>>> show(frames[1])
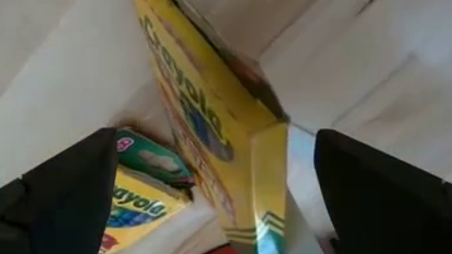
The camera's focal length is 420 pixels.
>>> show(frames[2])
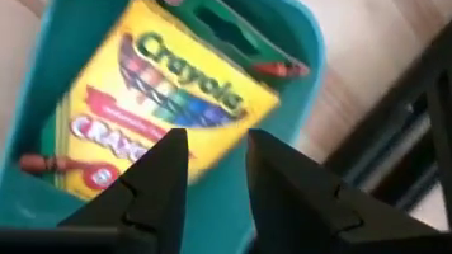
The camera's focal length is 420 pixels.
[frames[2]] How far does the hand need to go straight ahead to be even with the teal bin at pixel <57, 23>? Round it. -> Roughly 7 cm ahead of the tips.
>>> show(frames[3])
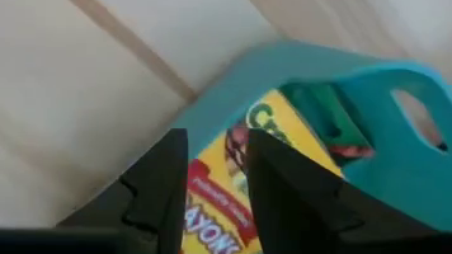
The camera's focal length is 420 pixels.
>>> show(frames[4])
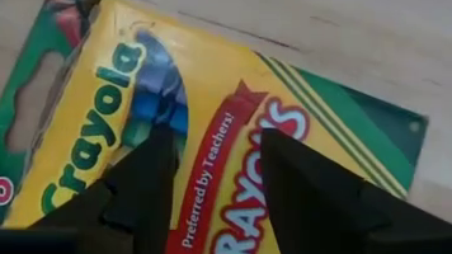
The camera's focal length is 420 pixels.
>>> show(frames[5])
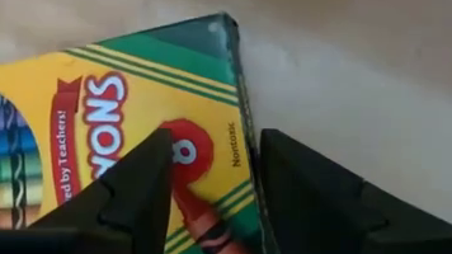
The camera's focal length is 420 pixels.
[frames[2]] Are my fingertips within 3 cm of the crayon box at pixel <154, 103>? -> no
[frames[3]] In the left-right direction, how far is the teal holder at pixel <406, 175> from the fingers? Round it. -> Maybe 8 cm right.
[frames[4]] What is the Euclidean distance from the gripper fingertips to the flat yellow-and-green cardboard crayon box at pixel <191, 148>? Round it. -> I'd put it at 1 cm.
